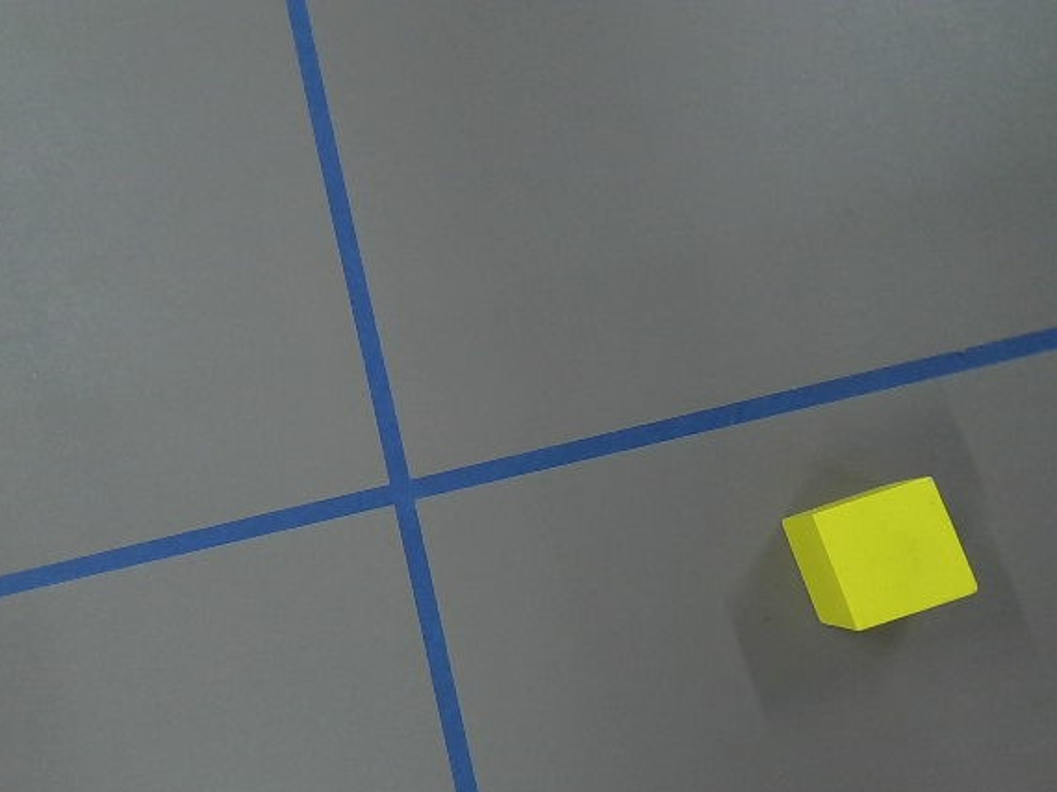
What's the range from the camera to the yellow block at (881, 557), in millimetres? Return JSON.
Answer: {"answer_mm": 346}
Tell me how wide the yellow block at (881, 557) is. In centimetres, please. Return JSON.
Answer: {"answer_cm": 6.3}
